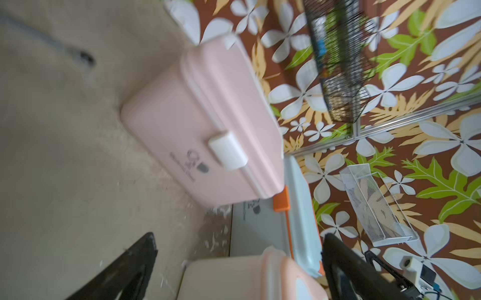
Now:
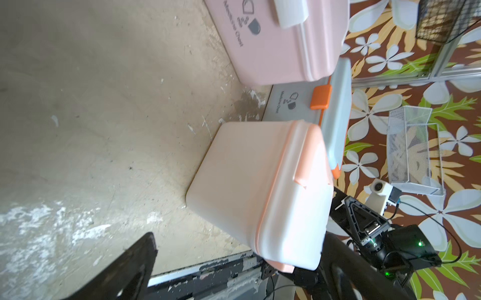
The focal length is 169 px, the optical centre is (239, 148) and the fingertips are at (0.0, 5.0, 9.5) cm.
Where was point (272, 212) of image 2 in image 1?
out of view
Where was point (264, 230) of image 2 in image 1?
out of view
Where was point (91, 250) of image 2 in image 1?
out of view
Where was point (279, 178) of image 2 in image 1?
out of view
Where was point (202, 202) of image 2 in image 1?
out of view
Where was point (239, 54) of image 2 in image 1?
[193, 187]
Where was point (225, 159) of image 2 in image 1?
out of view
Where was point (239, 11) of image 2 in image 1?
[185, 159]
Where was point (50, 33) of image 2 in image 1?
out of view
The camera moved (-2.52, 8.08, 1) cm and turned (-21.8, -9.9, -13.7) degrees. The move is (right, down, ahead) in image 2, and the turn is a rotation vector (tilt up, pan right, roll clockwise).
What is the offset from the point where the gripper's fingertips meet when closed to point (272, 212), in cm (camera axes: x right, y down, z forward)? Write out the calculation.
Match in image 1: out of view, so can't triangulate
Depth ≈ 17.2 cm
Right of the camera ≈ 3.4 cm
Down from the camera ≈ 6.1 cm
From the fingertips = (right, down, depth) - fingertips = (3.4, 6.1, 17.2) - (0.0, 5.0, 9.5) = (3.4, 1.1, 7.7) cm
Between the fingers? no
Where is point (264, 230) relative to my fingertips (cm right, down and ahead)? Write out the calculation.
Match in image 1: out of view, so can't triangulate
Depth ≈ 16.7 cm
Right of the camera ≈ 2.5 cm
Down from the camera ≈ 7.6 cm
From the fingertips = (right, down, depth) - fingertips = (2.5, 7.6, 16.7) - (0.0, 5.0, 9.5) = (2.5, 2.6, 7.2) cm
Between the fingers? no
